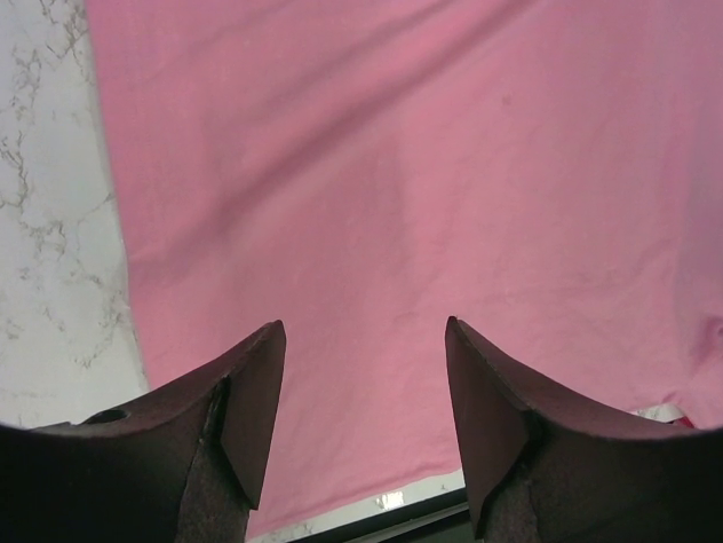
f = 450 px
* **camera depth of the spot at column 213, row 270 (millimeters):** 272
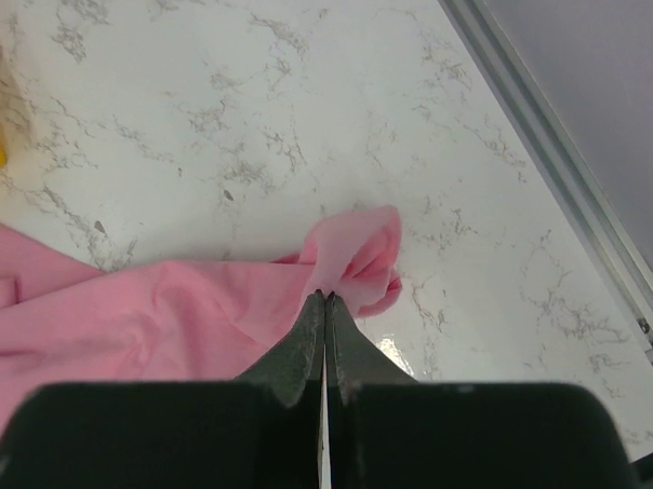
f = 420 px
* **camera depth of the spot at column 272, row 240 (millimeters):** 395
